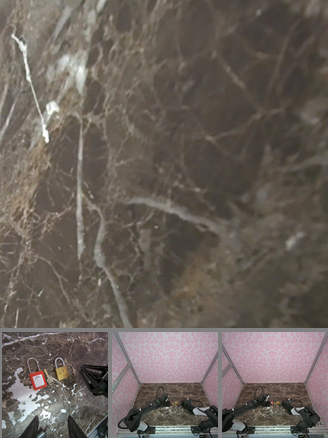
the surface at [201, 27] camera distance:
12cm
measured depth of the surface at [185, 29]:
13cm
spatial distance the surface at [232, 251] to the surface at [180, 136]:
3cm
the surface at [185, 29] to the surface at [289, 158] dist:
5cm
